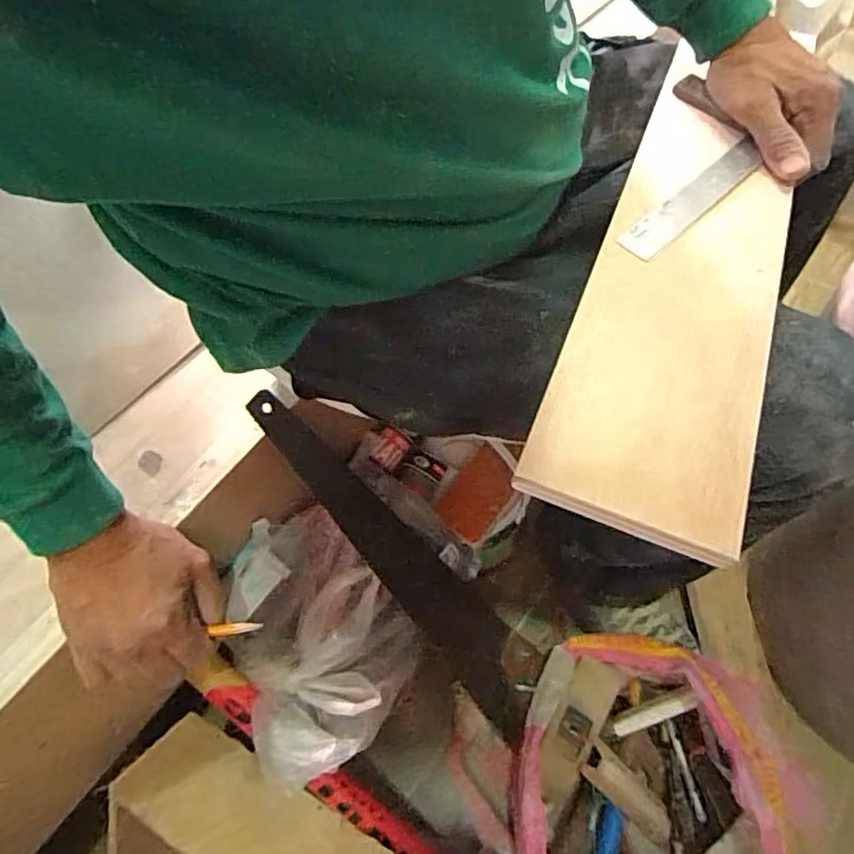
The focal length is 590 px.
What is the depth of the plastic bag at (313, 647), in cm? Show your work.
Edge pixels: (315, 504), (313, 779)
Actual size ≈ 25.9 cm
Apparent size = √((315 - 313)² + (779 - 504)²) = 275 px
Depth = focal length · actual size / apparent size = 590 · 25.9 / 275 = 55.6 cm
